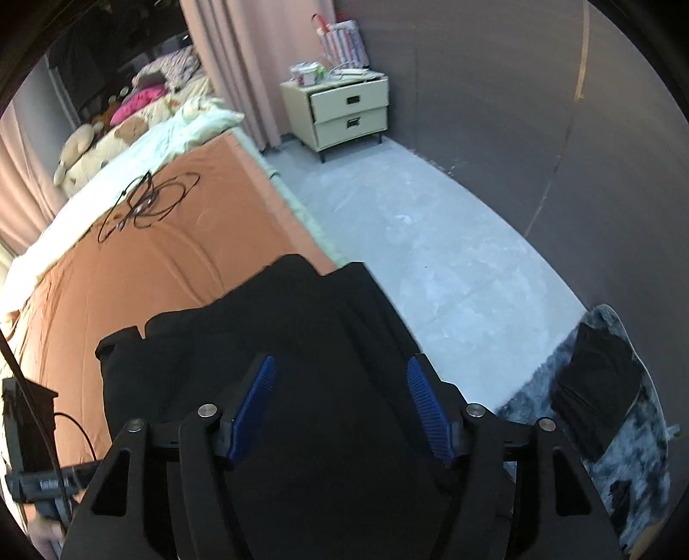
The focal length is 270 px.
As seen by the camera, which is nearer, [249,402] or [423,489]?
[249,402]

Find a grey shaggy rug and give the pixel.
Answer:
(637, 465)

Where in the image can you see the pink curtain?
(259, 56)

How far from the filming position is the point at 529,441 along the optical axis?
6.2cm

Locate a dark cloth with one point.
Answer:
(599, 384)

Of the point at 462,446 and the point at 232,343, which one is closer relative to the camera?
the point at 462,446

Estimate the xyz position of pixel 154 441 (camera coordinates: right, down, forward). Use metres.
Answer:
(-0.064, 0.051, 0.063)

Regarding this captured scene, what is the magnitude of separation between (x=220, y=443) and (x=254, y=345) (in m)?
0.22

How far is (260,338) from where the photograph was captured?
0.28 meters

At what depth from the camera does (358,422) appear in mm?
225

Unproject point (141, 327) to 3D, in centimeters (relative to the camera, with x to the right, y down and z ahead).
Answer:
(-37.6, 7.1, 39.9)

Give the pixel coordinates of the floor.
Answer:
(431, 241)

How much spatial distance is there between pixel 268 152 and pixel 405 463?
191.4 cm

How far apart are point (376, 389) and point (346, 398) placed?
0.101 feet

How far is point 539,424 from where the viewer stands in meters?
0.06

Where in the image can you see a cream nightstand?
[340, 112]

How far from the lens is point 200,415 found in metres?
0.07

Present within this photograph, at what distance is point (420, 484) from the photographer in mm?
186

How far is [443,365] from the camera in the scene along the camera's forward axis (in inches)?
33.49

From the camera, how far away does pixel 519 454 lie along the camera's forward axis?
0.204ft

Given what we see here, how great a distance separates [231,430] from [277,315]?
0.23 meters

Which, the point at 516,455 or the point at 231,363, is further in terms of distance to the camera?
the point at 231,363
